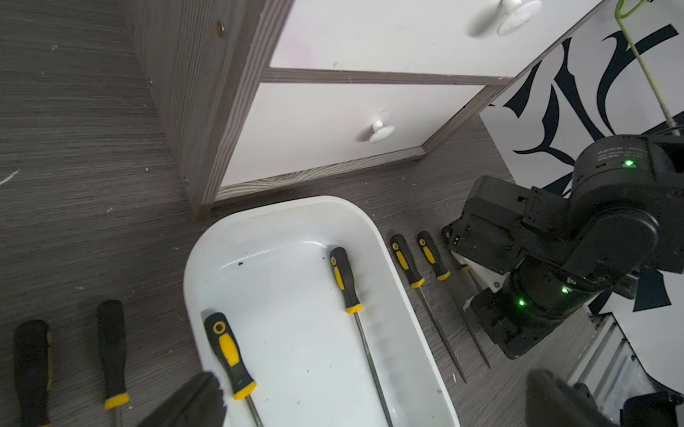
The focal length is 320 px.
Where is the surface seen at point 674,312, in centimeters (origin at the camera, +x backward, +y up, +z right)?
(-49.7, -15.7, 56.0)

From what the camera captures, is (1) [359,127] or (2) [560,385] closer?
(2) [560,385]

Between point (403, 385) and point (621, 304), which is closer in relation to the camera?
point (403, 385)

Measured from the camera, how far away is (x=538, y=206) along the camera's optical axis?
233 millimetres

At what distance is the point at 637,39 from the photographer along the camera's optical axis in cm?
48.2

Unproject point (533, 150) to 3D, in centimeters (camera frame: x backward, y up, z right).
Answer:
(-63.9, 12.4, 40.1)

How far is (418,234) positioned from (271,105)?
26.7 centimetres

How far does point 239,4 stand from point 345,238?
0.649 ft

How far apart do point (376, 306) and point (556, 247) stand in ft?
0.505

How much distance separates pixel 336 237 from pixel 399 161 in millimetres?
170

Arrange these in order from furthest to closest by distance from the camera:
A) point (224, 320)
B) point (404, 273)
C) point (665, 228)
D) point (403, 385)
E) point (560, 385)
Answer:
point (404, 273) > point (403, 385) > point (224, 320) > point (665, 228) > point (560, 385)

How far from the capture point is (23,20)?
0.961ft

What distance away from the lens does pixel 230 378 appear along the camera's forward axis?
0.790 ft

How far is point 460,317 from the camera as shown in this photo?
0.389 meters

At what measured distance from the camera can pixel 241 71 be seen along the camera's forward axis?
0.531ft

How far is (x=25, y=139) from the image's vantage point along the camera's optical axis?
25.8 centimetres

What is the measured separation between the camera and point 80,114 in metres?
0.282

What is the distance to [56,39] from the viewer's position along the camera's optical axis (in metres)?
0.299

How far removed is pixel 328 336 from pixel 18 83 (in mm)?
314

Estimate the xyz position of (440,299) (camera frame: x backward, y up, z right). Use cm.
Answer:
(-38.6, -9.8, 12.2)

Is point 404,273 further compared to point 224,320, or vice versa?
point 404,273

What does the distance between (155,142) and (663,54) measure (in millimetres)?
712

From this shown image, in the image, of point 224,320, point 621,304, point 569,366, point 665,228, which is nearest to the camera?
point 665,228
